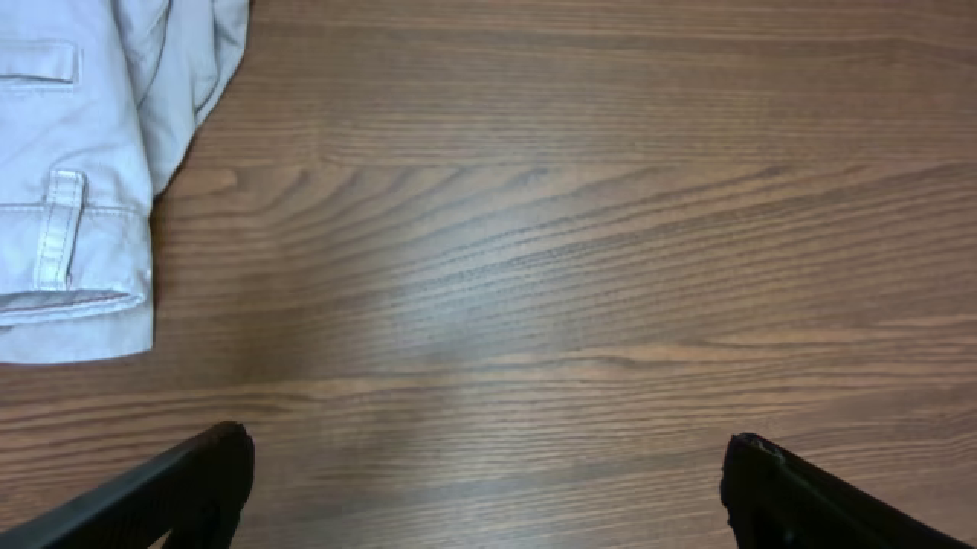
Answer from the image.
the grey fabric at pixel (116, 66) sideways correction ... left by 17.3 centimetres
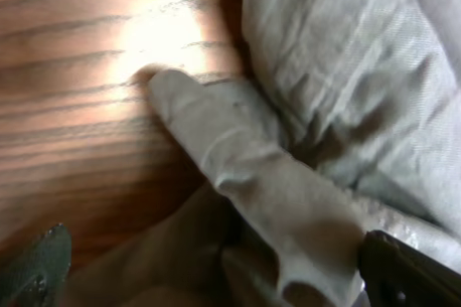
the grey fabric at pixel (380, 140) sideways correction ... right by 6.9 centimetres
